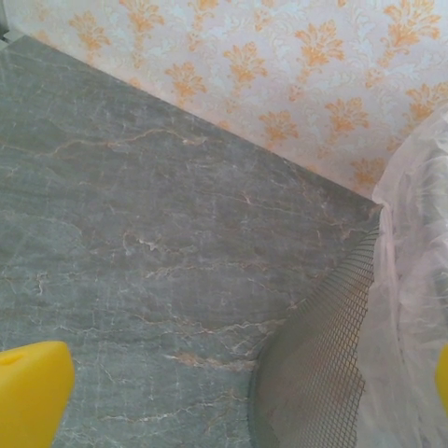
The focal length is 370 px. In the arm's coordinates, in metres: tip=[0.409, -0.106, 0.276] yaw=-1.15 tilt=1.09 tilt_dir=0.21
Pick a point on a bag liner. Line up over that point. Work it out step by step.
Bag liner: at (431, 233)
Spot straight below the gripper: (143, 438)
Offset right in the picture ≈ 0.063 m
Offset up in the picture ≈ 0.045 m
Picture right, in the arm's axes = (cos(yaw), sin(yaw)) = (cos(-1.15), sin(-1.15)) = (0.408, -0.913)
Picture up, in the arm's axes = (-sin(yaw), cos(yaw)) = (0.913, 0.408)
Move = offset right * picture right + offset up * picture up = 0.063 * (0.408, -0.913) + 0.045 * (0.913, 0.408) = (0.067, -0.039) m
New position = tip + move = (0.409, -0.106) + (0.067, -0.039) = (0.476, -0.145) m
Distance to move = sqrt(0.067^2 + (-0.039)^2) = 0.078 m
Lined up already (within 0.02 m)? 0.078 >= 0.02, so no
